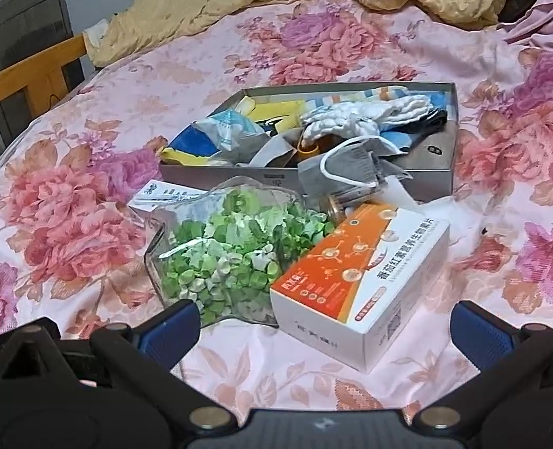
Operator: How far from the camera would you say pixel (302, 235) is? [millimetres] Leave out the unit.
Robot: 307
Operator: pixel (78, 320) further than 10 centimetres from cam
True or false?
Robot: True.
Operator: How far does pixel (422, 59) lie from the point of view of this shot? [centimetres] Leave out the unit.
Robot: 60.2
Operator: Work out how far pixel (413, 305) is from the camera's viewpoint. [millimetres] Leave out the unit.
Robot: 256
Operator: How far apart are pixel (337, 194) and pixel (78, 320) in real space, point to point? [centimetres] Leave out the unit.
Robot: 23.7
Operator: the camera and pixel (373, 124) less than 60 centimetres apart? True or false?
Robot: True.
